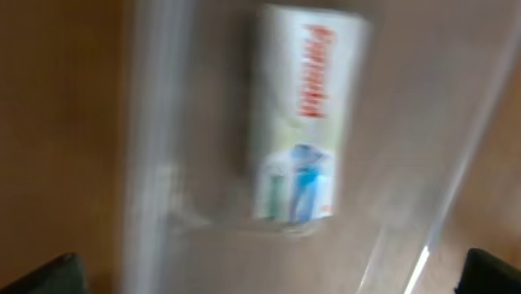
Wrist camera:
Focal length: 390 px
Query: Quick sanity check: is the white tube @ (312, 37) closer than 20 cm to the end effector tips? Write 1 for yes and 0 for no.
Result: 1
